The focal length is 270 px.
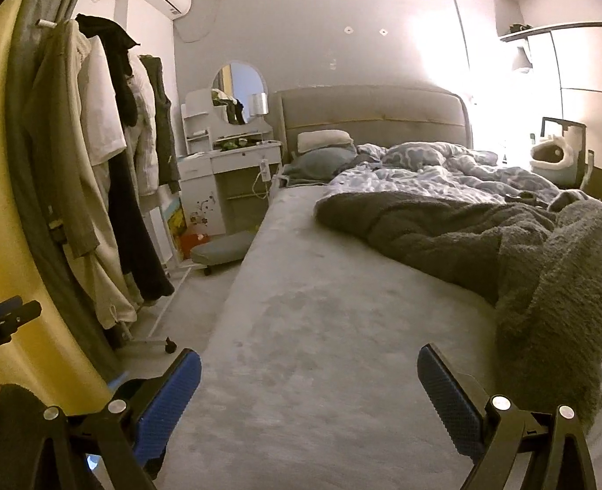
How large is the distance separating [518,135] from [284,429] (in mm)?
2489

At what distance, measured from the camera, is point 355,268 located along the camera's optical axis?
495 mm

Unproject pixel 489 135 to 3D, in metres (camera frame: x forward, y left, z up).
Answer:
(1.790, -1.616, 0.999)

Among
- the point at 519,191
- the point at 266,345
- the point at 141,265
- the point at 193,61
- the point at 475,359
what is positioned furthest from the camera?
the point at 193,61

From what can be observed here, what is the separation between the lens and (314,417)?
222 mm

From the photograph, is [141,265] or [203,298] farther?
[203,298]

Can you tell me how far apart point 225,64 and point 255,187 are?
3.490ft

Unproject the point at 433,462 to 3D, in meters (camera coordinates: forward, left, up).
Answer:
(0.152, -0.113, -0.182)

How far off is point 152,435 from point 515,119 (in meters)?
2.634

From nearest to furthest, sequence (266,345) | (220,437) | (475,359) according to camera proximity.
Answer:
(220,437) < (475,359) < (266,345)

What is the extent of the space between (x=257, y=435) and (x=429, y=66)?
2516 millimetres

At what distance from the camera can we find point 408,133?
5.751 feet

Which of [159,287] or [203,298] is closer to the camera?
[159,287]

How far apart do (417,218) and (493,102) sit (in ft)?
7.503

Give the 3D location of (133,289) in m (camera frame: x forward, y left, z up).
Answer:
(0.904, 0.658, -0.158)

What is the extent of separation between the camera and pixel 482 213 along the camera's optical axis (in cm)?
47.7

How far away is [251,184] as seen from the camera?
1920 millimetres

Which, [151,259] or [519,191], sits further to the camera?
[519,191]

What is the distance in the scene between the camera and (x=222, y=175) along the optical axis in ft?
6.112

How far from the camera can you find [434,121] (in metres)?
1.732

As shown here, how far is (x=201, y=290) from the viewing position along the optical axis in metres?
1.354

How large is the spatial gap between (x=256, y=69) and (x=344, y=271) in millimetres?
1922

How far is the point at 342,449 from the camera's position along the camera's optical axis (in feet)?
0.606
